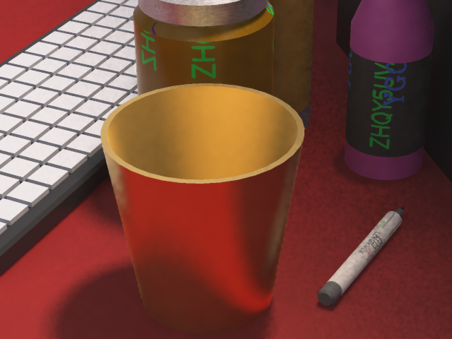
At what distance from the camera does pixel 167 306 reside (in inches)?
20.52

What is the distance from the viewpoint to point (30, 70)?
72.7cm

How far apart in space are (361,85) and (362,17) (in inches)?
1.50

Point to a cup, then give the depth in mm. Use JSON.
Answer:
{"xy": [204, 224], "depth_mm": 482}

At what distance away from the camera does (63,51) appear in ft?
2.46

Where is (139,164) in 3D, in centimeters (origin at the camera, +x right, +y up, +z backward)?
(-4.1, 0.3, -54.0)

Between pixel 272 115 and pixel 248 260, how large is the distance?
0.07m

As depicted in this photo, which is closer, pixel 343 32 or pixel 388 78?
pixel 388 78

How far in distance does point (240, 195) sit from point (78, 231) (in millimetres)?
152

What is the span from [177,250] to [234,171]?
75 mm

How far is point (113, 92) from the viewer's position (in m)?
0.70

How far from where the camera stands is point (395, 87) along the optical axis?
0.61m

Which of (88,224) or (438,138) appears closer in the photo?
(88,224)

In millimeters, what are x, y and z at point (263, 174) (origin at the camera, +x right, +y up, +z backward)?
(16, -2, -475)

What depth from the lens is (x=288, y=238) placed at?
59.2 centimetres

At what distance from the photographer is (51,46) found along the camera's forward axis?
75.8 centimetres

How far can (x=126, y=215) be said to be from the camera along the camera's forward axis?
504 mm
